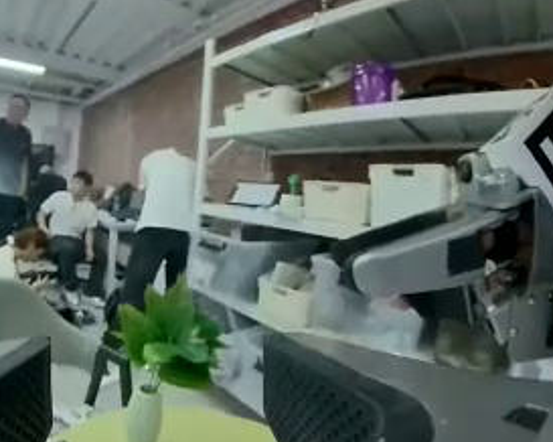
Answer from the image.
Q1. Give me the depth of point column 242, row 345. No need to be exact. Reply in plain English.
A1. The scene depth at point column 242, row 345 is 4 feet.

Q2. Which is at a greater distance from the camera, point column 329, row 43 or point column 144, row 357? Reply in plain English.
A2. Of point column 329, row 43 and point column 144, row 357, the more distant from the viewpoint is point column 329, row 43.

Q3. Less than 6 feet from the camera: is that where point column 161, row 124 is? Yes or no?
A3. no

Q4. Guess how far point column 260, row 108 is from the lens. No need to be exact. Reply in plain English.
A4. From the lens, point column 260, row 108 is about 5 feet away.

